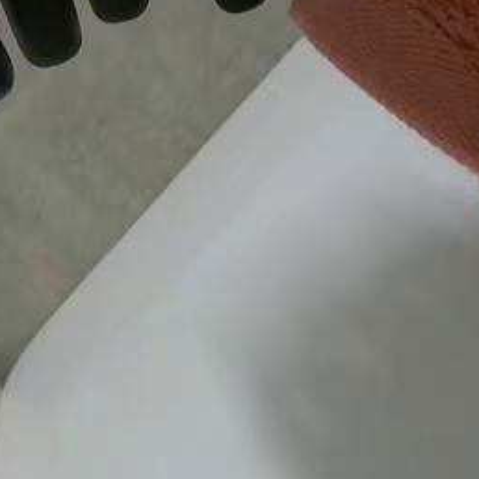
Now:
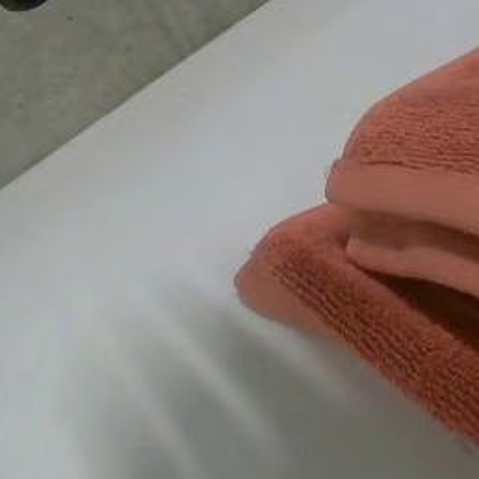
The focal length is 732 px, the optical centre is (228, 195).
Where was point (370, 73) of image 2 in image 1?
out of view
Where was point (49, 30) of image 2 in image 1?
out of view
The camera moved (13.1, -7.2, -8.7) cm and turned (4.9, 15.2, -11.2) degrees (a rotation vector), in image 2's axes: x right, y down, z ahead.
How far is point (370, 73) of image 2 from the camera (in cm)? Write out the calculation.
Match in image 1: out of view, so can't triangulate
Depth ≈ 42.2 cm
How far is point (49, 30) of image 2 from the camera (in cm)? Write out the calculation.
Match in image 1: out of view, so can't triangulate
Depth ≈ 62.6 cm
